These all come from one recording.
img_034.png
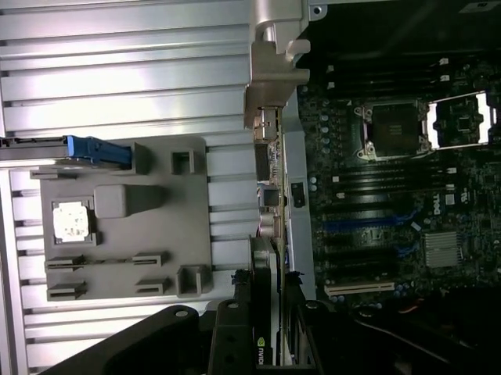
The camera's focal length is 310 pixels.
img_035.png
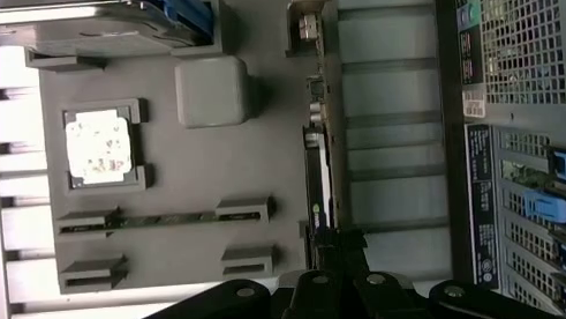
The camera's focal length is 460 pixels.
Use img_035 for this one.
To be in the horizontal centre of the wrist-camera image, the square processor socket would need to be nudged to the right.
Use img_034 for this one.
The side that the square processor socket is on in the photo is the right.
